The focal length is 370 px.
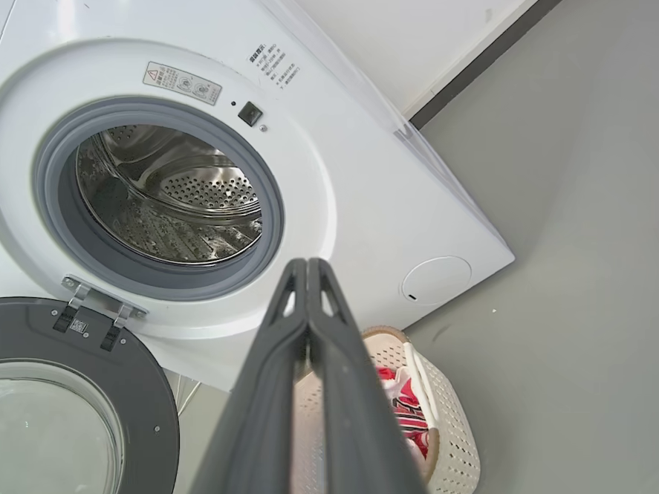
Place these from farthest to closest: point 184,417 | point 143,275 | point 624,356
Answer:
point 184,417
point 143,275
point 624,356

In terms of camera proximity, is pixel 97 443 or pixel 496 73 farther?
pixel 496 73

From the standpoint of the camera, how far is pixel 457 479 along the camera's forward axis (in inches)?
17.71

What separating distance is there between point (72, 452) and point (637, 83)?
1.056 m

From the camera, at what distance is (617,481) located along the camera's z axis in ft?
1.336

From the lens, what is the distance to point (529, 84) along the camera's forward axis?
834 mm

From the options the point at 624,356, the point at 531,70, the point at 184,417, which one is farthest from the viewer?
the point at 184,417

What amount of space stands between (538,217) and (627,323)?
0.744 feet

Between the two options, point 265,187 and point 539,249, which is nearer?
point 265,187

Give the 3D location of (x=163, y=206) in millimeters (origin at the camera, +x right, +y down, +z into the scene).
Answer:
(-419, -103, 900)

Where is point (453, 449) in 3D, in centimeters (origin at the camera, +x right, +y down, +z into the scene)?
(14.6, 24.2, 44.7)

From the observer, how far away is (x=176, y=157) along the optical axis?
83.2 cm

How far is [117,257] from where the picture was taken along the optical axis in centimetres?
58.8

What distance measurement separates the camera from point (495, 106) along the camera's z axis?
34.51 inches

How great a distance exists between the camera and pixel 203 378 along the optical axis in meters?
0.732

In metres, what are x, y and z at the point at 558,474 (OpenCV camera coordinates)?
(0.270, 0.270, 0.447)

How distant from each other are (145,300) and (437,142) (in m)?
0.784

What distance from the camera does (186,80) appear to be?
39.5cm

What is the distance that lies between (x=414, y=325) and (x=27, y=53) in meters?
0.690

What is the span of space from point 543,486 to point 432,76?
2.953ft

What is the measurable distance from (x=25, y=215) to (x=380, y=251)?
0.512 m

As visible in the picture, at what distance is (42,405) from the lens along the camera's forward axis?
47.9cm
